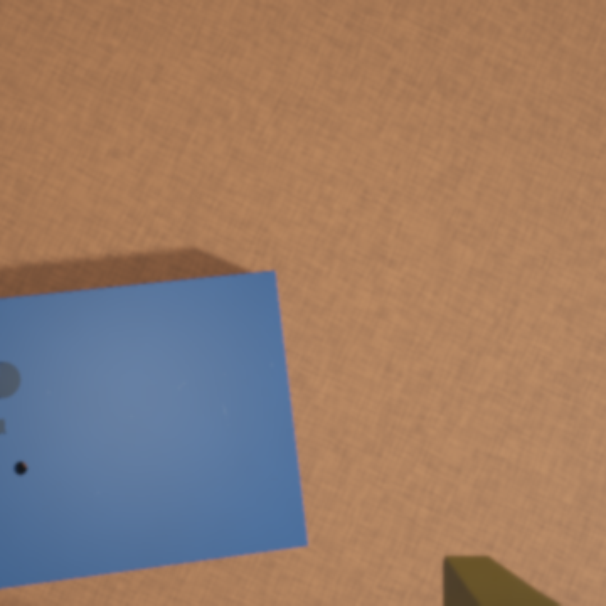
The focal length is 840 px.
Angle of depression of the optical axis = 78°
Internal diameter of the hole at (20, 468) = 7 millimetres
